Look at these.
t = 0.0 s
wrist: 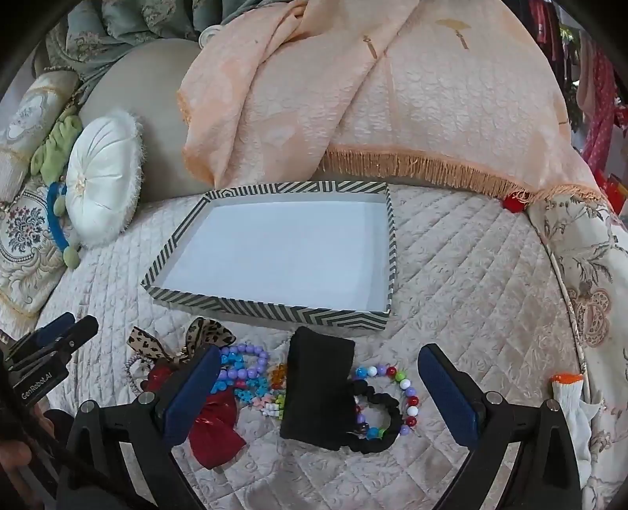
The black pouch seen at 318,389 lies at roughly 15.5 cm from the camera.
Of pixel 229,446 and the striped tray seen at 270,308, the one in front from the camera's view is pixel 229,446.
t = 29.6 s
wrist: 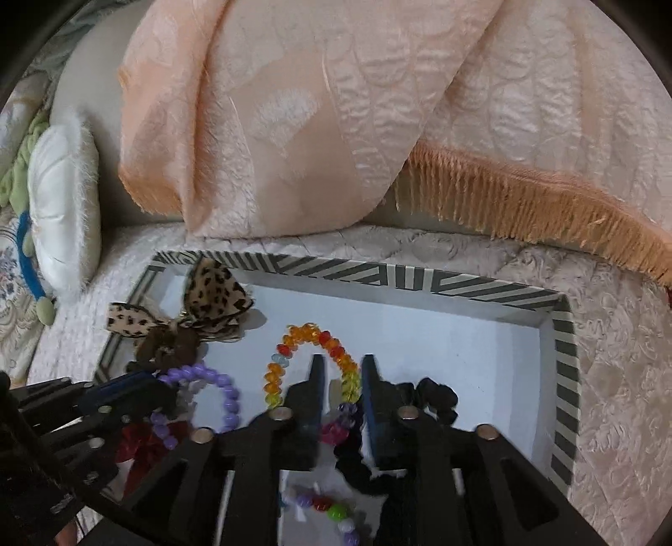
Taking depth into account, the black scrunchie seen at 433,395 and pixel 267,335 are 11.2 cm apart.
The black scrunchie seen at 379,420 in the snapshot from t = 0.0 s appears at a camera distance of 16.6 cm.
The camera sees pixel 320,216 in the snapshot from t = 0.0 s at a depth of 37.0 cm.
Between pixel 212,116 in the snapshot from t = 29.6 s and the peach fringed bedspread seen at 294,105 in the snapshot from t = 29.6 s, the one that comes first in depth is the peach fringed bedspread seen at 294,105 in the snapshot from t = 29.6 s.
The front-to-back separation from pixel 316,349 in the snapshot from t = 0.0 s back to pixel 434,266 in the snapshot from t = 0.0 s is 8.9 cm.
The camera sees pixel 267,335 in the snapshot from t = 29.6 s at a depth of 17.1 cm.
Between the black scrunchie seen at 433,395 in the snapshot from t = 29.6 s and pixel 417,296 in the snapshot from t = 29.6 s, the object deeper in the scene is pixel 417,296 in the snapshot from t = 29.6 s.
